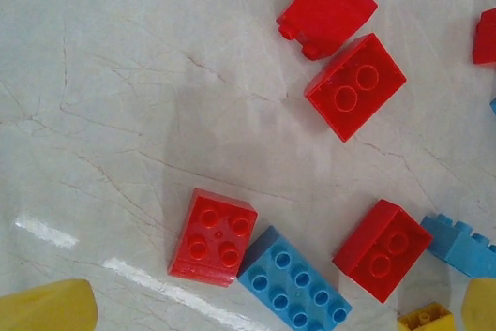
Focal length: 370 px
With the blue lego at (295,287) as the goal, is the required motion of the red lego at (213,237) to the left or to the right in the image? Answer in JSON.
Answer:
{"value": "right"}
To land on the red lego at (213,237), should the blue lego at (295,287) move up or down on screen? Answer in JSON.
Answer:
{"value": "up"}
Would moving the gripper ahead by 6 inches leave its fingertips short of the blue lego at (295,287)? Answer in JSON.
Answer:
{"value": false}
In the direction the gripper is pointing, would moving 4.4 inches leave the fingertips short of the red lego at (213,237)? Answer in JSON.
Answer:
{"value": false}
